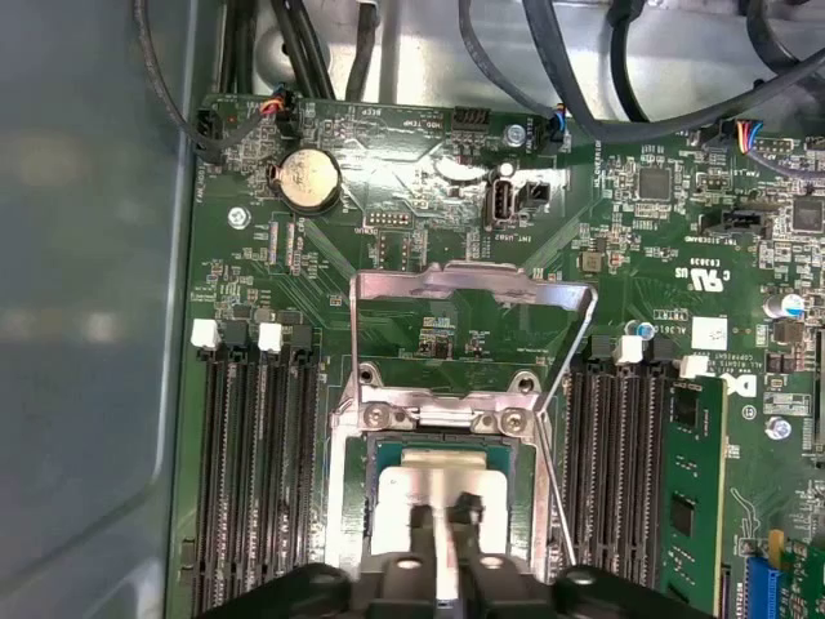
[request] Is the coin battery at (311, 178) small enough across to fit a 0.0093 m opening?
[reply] no
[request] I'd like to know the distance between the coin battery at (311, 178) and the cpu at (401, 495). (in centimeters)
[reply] 11.1
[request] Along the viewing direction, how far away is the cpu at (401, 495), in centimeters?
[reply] 16.8
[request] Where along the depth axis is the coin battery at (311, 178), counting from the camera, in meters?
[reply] 0.174
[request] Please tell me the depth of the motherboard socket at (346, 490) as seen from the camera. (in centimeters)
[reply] 17.4
